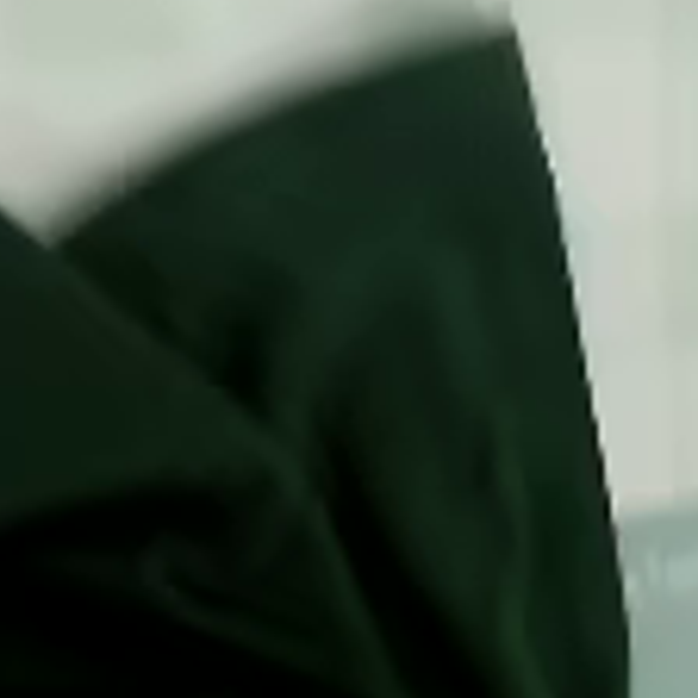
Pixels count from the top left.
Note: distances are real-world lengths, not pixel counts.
**Measure point column 239, row 165 to point column 645, row 408, straight line.**
13.0 cm

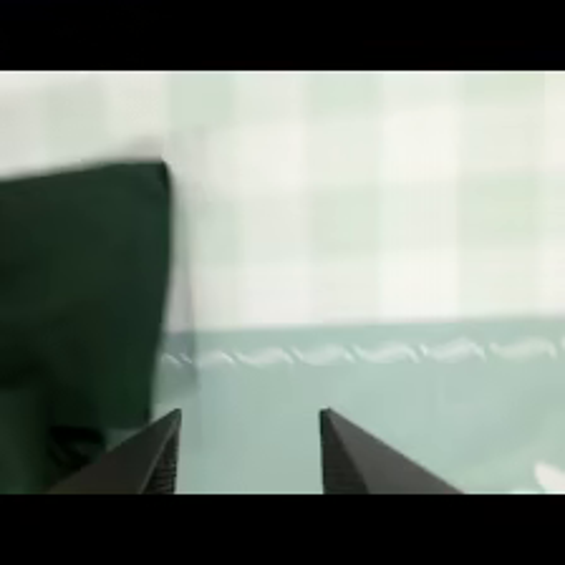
**Measure point column 543, row 240 to point column 349, row 185, straight line.**
10.4 cm

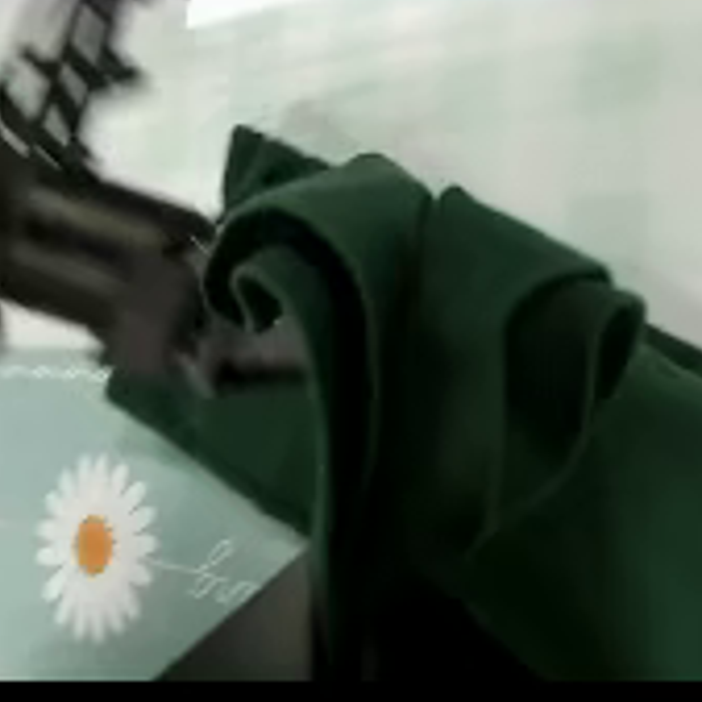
**Measure point column 367, row 105 to point column 172, row 43, straight line.**
18.7 cm

